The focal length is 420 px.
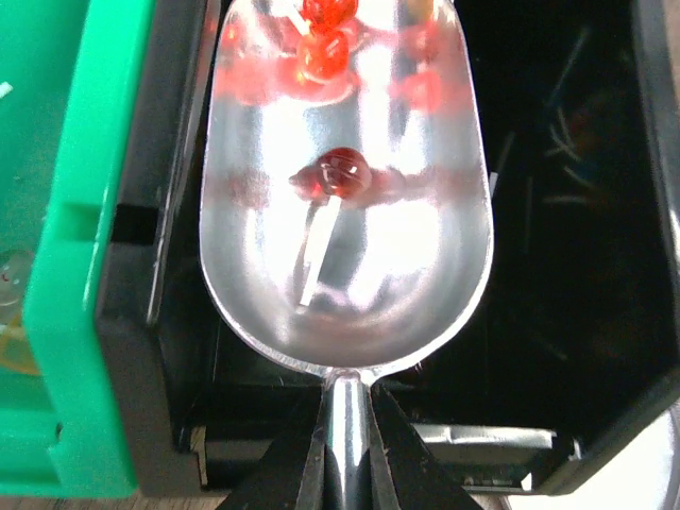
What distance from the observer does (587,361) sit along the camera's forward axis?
0.370 ft

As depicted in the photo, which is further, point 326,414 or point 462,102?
point 462,102

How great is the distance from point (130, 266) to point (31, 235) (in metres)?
0.096

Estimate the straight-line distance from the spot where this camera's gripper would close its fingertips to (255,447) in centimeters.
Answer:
2.5

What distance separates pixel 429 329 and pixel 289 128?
2.27 inches

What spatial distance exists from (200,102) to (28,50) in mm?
108

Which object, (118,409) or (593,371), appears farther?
(593,371)

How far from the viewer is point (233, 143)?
93 mm

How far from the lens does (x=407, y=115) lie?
0.101 meters

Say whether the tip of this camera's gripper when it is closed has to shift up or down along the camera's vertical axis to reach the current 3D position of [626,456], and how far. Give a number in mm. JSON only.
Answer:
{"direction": "down", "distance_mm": 41}

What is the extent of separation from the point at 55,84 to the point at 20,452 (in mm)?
123

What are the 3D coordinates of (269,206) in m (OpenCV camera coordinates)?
(-0.017, -0.012, 0.095)

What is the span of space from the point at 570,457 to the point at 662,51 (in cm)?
10.7

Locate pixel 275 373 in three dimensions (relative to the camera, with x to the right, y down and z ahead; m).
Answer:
(-0.024, 0.040, 0.145)

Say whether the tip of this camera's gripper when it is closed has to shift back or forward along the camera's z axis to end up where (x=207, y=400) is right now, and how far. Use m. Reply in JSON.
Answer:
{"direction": "forward", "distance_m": 0.021}

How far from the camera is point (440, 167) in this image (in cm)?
9.5

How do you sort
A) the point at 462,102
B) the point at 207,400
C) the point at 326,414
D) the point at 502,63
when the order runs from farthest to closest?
the point at 502,63 → the point at 207,400 → the point at 462,102 → the point at 326,414

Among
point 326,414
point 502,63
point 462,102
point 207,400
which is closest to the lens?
point 326,414

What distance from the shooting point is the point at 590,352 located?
0.112 metres

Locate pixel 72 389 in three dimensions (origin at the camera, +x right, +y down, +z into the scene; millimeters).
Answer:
(-52, 25, 79)

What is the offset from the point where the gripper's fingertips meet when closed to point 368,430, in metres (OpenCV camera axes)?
(0.003, -0.005, -0.024)

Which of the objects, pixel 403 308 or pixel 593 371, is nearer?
pixel 403 308

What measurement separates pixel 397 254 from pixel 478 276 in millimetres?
19

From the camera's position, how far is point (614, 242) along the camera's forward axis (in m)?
0.108

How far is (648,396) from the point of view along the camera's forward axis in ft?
0.305

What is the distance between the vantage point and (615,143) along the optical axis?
0.110 m

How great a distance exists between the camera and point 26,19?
14.8 cm
